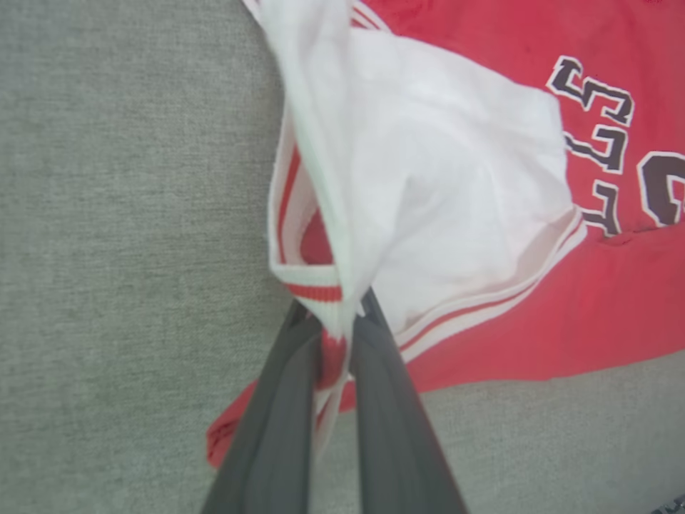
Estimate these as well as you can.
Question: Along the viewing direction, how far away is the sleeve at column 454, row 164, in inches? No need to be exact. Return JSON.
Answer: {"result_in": 6}

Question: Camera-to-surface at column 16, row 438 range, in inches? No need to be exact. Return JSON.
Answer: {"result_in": 5}

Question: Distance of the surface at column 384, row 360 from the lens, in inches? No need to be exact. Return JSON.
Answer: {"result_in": 3}

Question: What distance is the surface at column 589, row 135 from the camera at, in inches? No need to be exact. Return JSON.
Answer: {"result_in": 7}

